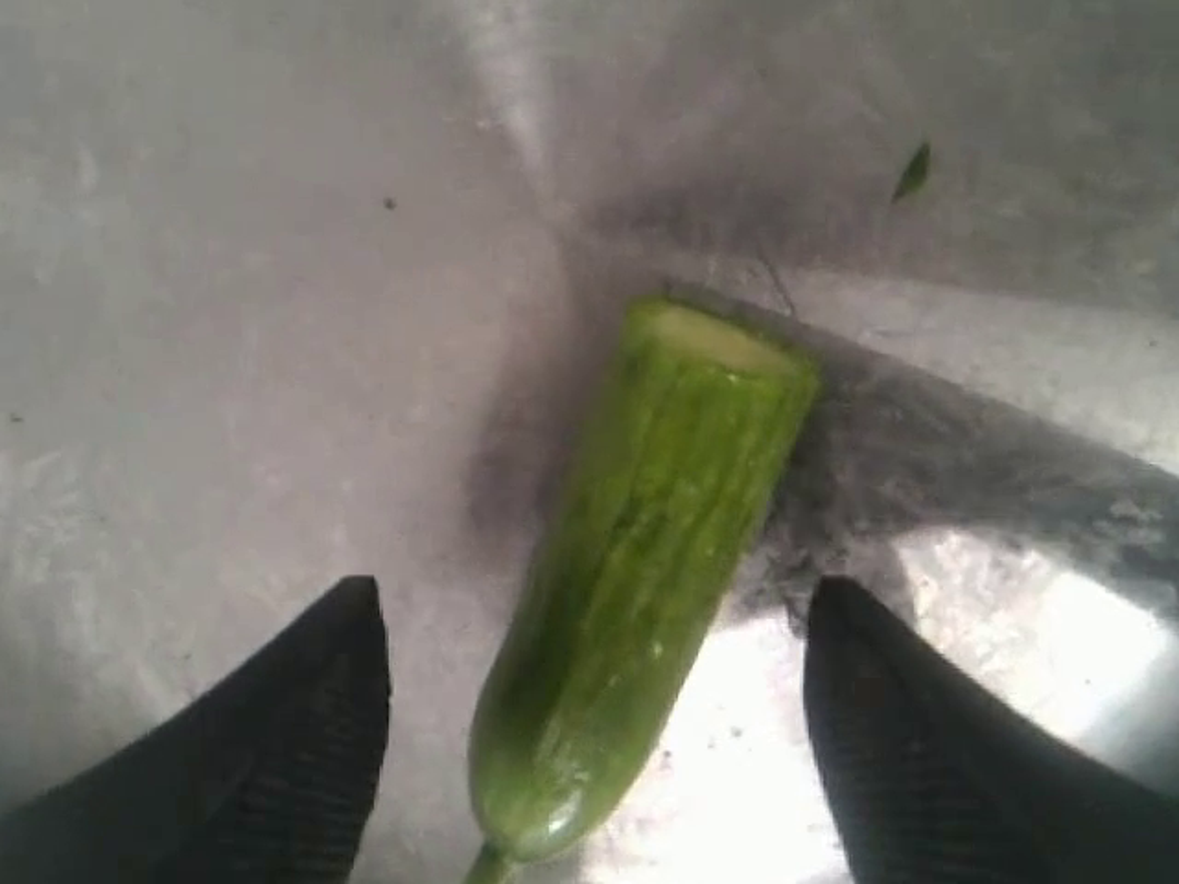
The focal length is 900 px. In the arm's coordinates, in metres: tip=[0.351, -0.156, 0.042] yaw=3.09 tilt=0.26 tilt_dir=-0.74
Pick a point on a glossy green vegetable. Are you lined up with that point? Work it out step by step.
Glossy green vegetable: pixel (636, 590)
Where the gripper would land: (598, 642)
Offset right in the picture ≈ 0.006 m
Offset up in the picture ≈ 0.011 m
Picture right, in the arm's axes = (cos(yaw), sin(yaw)) = (cos(3.09), sin(3.09)) = (-0.999, 0.052)
Picture up, in the arm's axes = (-sin(yaw), cos(yaw)) = (-0.052, -0.999)
Move = offset right · picture right + offset up · picture up = 0.006 · (-0.999, 0.052) + 0.011 · (-0.052, -0.999) = (-0.007, -0.011) m
Goal = tip + move = (0.351, -0.156) + (-0.007, -0.011) = (0.344, -0.167) m
Distance to move = √((-0.007)² + (-0.011)²) = 0.013 m
Lined up (within 0.02 m)? 0.013 < 0.02, so yes
